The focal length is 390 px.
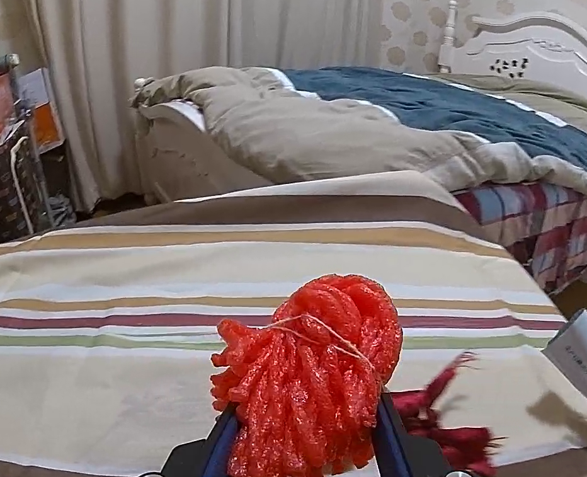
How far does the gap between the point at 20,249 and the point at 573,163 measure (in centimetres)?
97.8

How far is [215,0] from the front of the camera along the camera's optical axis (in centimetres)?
165.7

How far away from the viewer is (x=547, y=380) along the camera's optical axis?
0.684ft

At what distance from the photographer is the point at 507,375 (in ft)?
0.707

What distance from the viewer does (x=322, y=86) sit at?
1.055m

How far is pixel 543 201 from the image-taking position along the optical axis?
67.0cm

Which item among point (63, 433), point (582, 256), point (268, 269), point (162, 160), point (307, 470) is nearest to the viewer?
point (307, 470)

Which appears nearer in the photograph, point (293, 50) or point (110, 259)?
point (110, 259)

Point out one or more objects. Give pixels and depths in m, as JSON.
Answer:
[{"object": "striped worktop", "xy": [19, 332], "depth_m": 0.240}]

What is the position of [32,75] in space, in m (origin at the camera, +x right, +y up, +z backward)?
(-1.050, 0.729, -1.219)

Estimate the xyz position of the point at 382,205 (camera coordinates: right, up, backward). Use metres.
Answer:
(0.087, 0.034, -0.374)

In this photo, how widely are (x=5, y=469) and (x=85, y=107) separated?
71.36 inches

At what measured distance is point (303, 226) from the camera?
0.365 metres

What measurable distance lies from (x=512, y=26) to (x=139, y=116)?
7.051 ft

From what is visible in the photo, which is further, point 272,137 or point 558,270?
point 558,270

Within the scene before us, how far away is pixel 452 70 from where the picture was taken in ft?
7.639

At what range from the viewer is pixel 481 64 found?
6.963 feet

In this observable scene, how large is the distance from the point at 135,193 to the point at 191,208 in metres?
1.700
